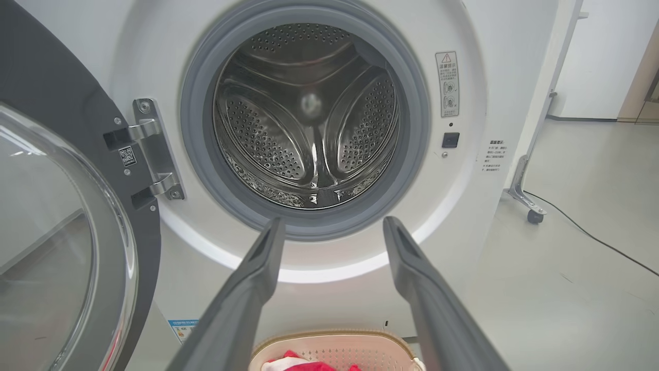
> Compared with the surface at [570, 77], is the surface at [137, 20] closer to the camera?
yes
> Distance of the surface at [105, 266] relative to the surface at [538, 345]? No need to be exact.
They're about 78 cm apart.
> Say whether the surface at [175, 276] sits closer to the lens than the surface at [378, 310] does.
yes
> is the surface at [339, 50] closer than 27 cm to the camera
no
> For this image, determine the depth of the surface at [105, 266]. No need to be exact.
The depth is 22 cm.
> The surface at [538, 345] is how far from the camera? No need to be exact.
53 cm.
> I'd like to know the distance between the surface at [175, 276] and the surface at [339, 50]. No need to be exact.
They're about 51 cm apart.
